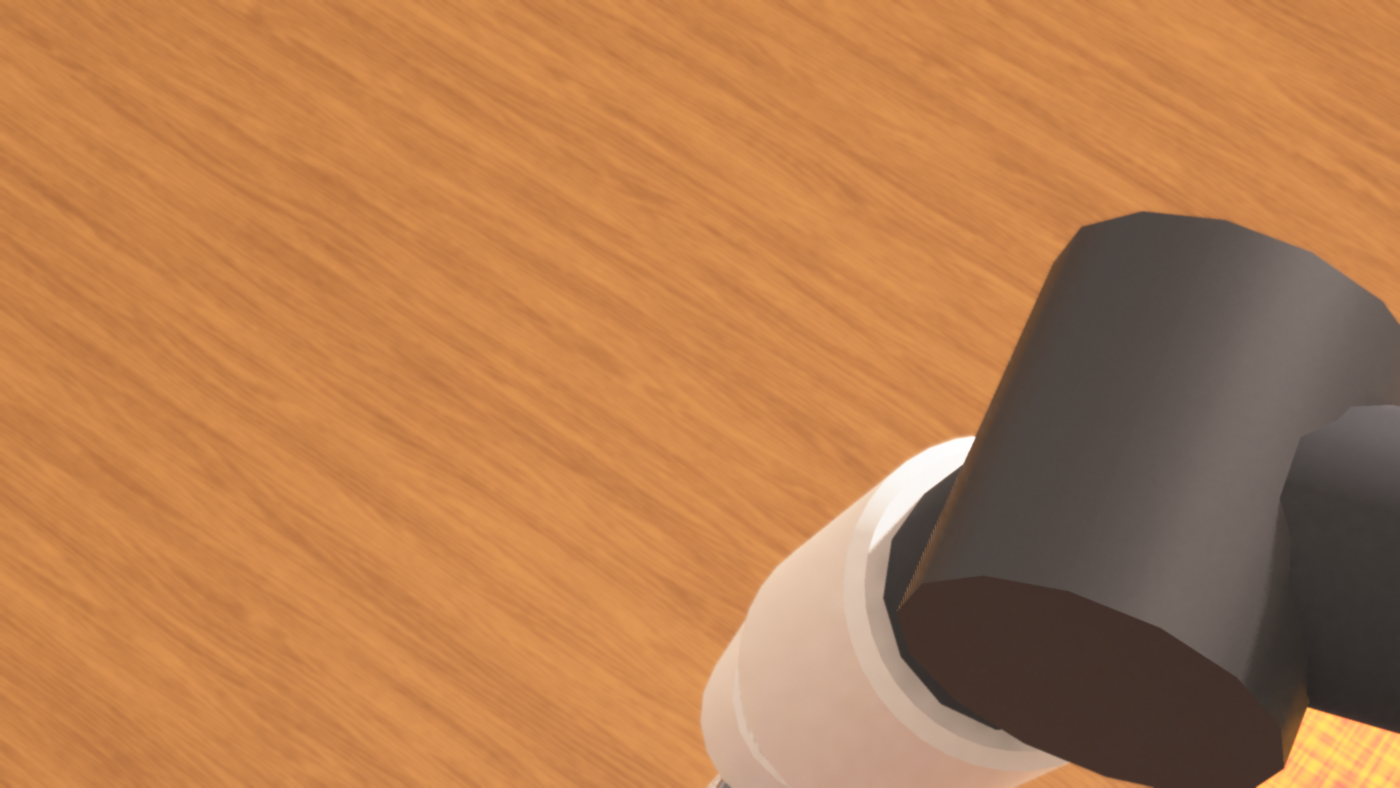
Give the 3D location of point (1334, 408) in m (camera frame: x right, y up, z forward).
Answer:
(0.097, -0.002, 0.477)

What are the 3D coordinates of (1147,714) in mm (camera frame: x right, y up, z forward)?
(69, -50, 481)

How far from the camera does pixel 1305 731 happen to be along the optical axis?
2.813 ft

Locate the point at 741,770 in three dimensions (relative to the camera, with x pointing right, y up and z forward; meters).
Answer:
(0.008, -0.077, 0.636)

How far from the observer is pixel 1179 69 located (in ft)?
6.792

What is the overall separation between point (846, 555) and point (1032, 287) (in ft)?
4.753

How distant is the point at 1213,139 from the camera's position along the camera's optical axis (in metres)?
2.045

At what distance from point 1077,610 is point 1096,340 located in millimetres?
46

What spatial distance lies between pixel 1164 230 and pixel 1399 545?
63mm

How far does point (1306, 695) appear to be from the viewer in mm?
478

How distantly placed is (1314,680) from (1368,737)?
396mm

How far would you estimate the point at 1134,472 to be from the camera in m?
0.465

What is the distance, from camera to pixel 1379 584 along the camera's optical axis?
1.520ft

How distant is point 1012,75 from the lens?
206.8 centimetres

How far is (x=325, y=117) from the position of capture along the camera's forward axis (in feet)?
6.729

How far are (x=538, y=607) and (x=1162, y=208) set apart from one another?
1.601 feet

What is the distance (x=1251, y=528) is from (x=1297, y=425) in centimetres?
1.9

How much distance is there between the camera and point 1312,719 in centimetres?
85.9
